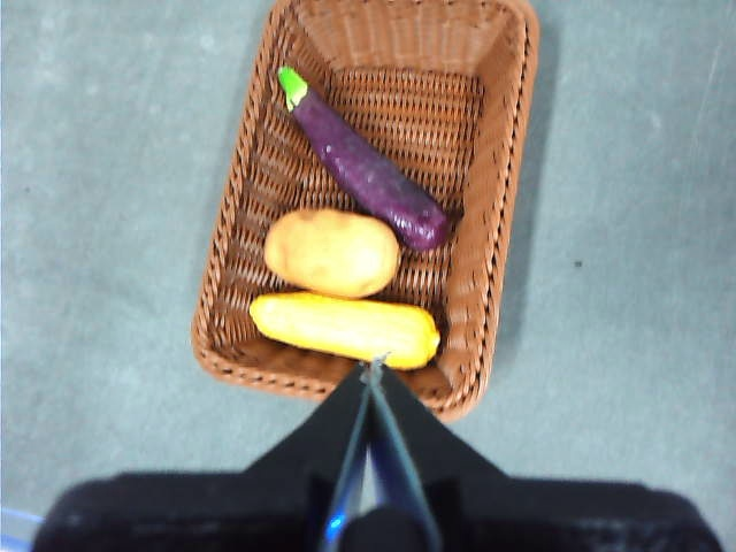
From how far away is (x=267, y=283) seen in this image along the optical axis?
0.383 meters

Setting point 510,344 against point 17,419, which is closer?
point 510,344

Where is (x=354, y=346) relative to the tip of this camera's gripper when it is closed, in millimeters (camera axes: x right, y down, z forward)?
(-14, 21, 204)

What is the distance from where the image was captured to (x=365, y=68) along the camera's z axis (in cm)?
42.1

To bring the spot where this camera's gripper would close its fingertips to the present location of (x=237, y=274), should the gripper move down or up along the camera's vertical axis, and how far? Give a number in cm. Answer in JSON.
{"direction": "up", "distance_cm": 2.6}

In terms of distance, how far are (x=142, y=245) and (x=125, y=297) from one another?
1.72 inches

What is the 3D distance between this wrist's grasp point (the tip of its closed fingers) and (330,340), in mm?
211

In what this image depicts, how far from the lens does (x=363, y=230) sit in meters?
0.331

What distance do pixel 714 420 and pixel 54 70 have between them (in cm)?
60.3

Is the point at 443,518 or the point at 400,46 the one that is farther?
the point at 400,46

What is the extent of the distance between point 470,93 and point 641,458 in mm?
289

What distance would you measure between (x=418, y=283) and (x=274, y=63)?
0.625ft

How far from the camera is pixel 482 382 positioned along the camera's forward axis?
0.308 metres

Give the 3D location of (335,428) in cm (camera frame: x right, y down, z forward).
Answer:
(-0.8, 2.8, 9.4)

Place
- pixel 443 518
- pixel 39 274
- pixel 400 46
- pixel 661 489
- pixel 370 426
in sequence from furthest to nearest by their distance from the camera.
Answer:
pixel 39 274 → pixel 400 46 → pixel 661 489 → pixel 370 426 → pixel 443 518

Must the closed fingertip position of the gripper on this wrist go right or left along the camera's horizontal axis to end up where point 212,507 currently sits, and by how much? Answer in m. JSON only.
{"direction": "left", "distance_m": 0.017}

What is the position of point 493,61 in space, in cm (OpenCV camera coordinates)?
(8.6, -15.6, 38.2)

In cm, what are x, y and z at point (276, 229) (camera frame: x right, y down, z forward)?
(-6.7, -3.0, 34.5)

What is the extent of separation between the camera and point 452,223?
38.4 cm

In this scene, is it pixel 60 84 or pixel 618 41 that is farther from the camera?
pixel 60 84

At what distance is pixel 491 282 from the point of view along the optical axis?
0.320 m

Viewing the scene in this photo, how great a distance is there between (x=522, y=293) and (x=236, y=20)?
1.112 feet

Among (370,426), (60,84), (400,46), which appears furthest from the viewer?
(60,84)

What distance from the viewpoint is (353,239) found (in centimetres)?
32.9

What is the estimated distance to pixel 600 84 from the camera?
39.9 cm

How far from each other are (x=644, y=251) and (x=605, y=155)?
77mm

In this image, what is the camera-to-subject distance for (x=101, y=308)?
420mm
